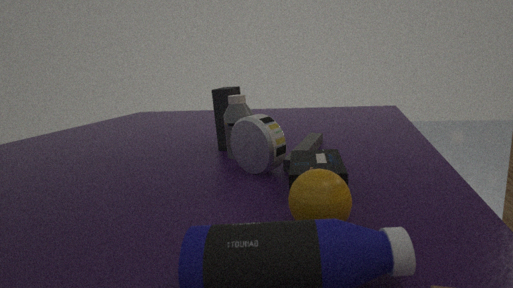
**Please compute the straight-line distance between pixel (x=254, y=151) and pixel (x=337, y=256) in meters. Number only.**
0.23

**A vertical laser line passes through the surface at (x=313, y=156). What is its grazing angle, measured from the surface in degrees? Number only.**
90

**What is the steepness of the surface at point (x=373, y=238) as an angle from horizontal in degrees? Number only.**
27

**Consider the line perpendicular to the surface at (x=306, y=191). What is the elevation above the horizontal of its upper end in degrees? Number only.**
40

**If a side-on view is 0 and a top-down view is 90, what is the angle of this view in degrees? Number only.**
15

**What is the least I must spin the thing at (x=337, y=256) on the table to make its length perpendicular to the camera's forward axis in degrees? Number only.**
5

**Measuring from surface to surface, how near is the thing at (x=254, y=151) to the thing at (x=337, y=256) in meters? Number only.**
0.16

